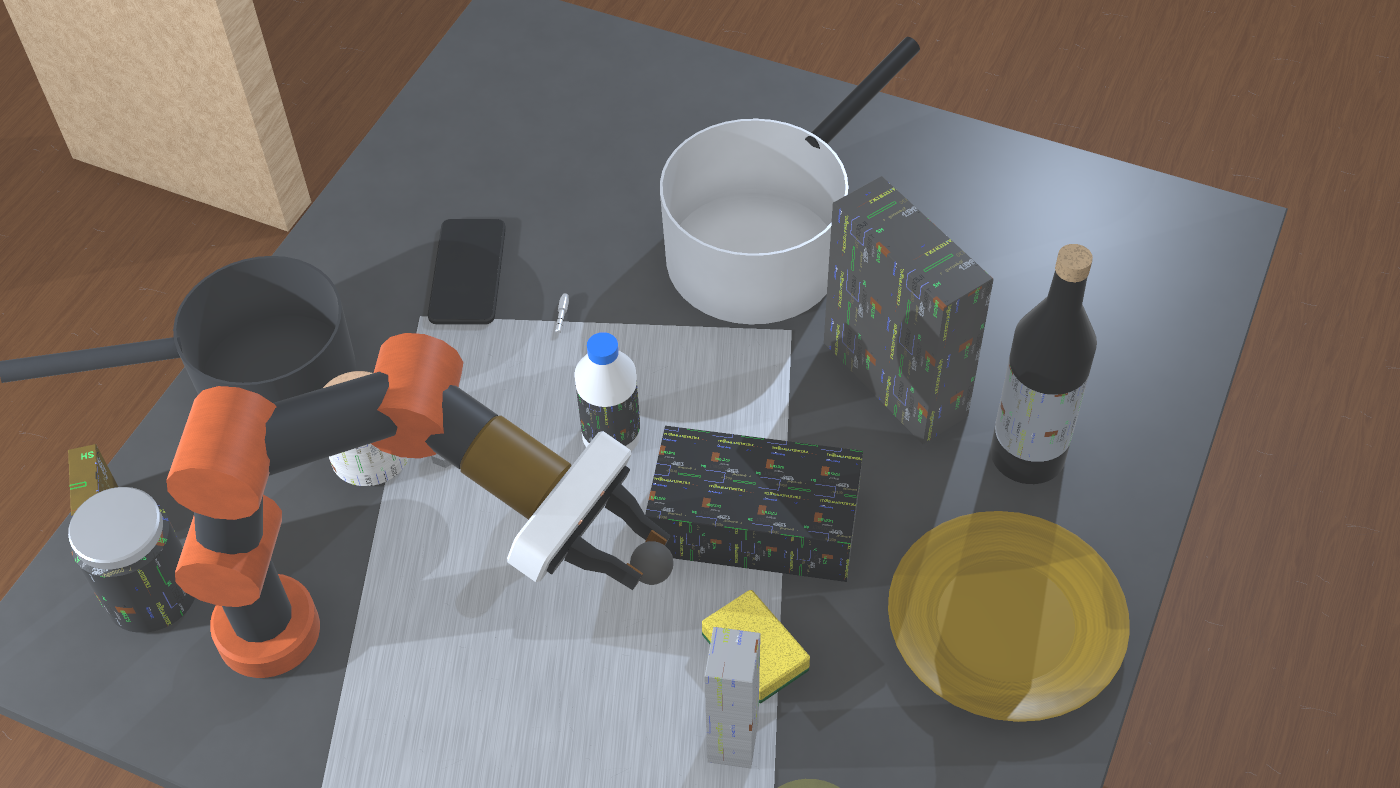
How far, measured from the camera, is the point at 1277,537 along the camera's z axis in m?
2.37

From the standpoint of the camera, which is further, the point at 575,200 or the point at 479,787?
the point at 575,200

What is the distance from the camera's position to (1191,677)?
224.6 centimetres

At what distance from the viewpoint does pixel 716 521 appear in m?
1.59

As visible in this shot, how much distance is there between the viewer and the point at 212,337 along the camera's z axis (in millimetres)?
1803

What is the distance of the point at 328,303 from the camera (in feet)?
5.88

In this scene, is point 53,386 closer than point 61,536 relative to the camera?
No

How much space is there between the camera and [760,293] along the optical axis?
1.78 metres

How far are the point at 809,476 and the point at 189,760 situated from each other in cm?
62.8

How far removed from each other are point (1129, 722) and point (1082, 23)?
1.37 meters

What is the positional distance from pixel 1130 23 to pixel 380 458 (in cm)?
187.7

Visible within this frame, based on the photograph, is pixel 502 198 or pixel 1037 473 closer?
pixel 1037 473

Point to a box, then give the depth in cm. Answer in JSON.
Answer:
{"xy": [732, 696], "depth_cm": 140.9}

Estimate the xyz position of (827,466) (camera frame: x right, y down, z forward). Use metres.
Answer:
(0.123, 0.070, 1.627)

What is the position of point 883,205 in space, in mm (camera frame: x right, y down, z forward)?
(177, -182, 1631)

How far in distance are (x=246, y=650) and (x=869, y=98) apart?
878 millimetres

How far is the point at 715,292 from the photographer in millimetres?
1797

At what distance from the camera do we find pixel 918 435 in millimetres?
1725
